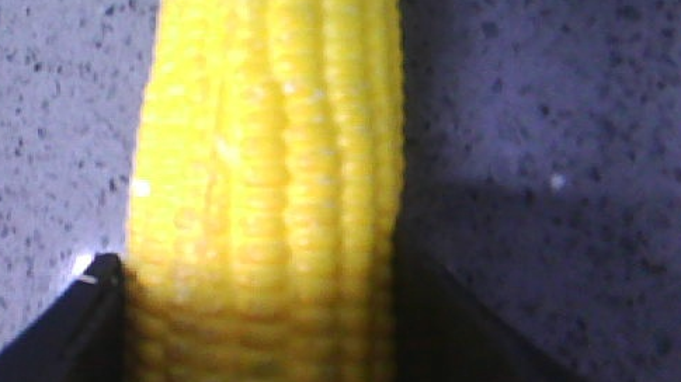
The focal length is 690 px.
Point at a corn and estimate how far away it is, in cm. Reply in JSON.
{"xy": [273, 115], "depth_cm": 10.5}
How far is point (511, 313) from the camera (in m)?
0.133
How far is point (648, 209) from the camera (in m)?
0.129
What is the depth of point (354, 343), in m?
0.100
